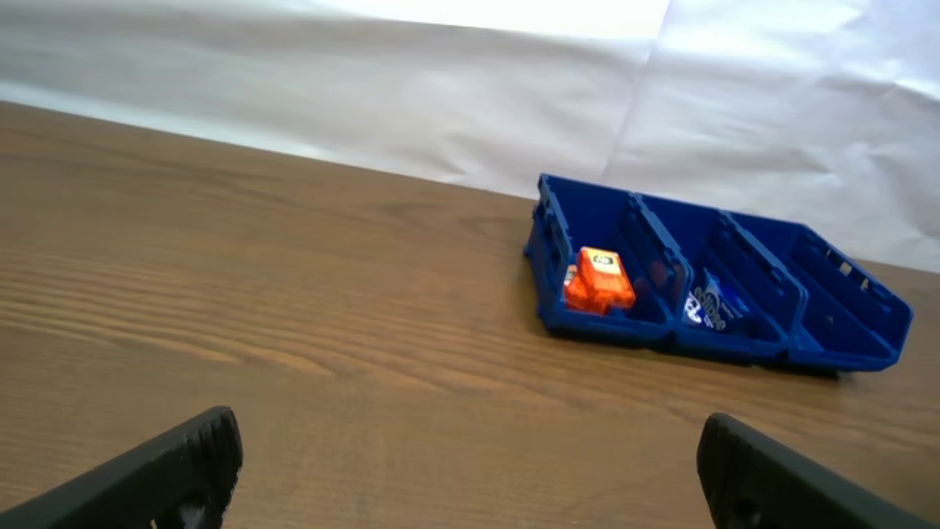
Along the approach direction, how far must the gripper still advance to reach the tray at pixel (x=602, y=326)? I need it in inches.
Still 10.0 in.
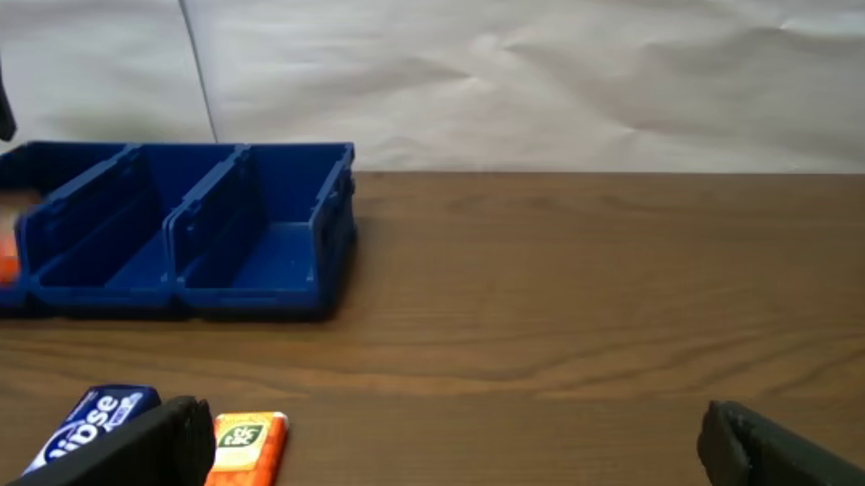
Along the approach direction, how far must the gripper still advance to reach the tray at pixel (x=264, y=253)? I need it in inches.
Still 12.6 in.
